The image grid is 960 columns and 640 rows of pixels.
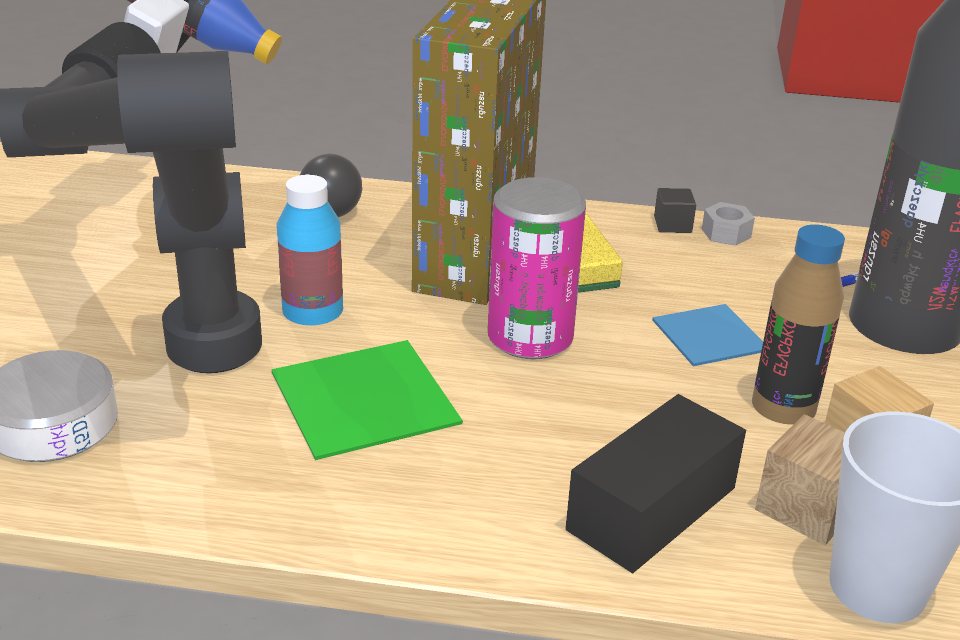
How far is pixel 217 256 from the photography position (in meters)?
0.82

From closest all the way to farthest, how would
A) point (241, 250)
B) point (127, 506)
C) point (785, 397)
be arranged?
point (127, 506) → point (785, 397) → point (241, 250)

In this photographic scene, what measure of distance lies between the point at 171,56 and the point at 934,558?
0.49 m

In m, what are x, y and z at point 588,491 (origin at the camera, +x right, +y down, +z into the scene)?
(0.064, 0.102, 0.701)

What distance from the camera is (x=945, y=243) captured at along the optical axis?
854mm

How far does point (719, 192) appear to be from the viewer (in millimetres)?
3015

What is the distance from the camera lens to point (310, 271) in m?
0.89

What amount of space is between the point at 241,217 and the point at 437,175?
165 millimetres

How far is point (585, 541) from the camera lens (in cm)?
72.1

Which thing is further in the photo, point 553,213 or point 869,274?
point 869,274

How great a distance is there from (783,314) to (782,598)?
0.641 ft

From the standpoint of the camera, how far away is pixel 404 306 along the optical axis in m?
0.94

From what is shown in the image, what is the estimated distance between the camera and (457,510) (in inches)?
29.22

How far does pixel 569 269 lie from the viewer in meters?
0.85

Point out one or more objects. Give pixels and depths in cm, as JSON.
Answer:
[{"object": "bottle", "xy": [801, 328], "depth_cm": 78.5}, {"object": "block", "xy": [803, 479], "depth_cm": 71.7}]

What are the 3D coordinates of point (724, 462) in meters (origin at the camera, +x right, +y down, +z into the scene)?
(0.153, 0.089, 0.737)

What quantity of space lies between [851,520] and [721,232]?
16.89 inches

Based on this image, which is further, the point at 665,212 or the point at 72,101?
the point at 665,212
